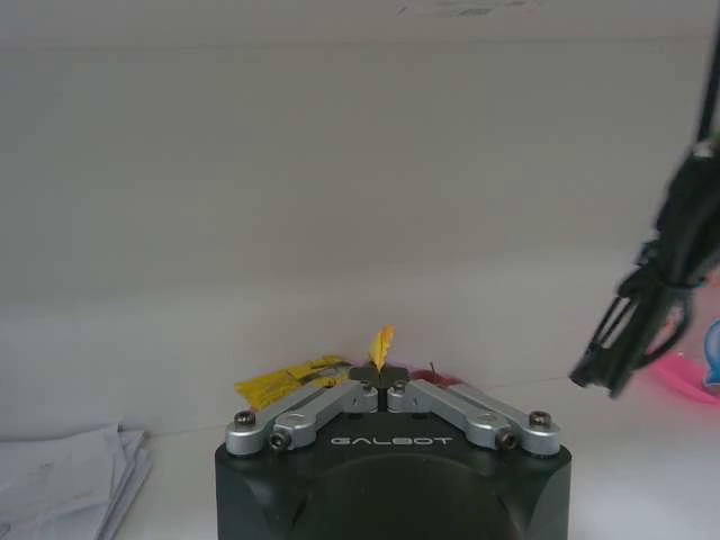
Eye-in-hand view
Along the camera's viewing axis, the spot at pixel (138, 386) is 44.9 cm out.
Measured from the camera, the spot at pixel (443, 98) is 42.2 cm away.
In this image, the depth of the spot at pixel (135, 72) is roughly 37.6 cm.
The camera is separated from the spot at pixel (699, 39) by 44.2 cm.
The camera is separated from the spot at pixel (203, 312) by 44.1 cm.
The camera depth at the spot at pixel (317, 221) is 43.5 cm.
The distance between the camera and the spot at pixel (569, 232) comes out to 47.9 cm.
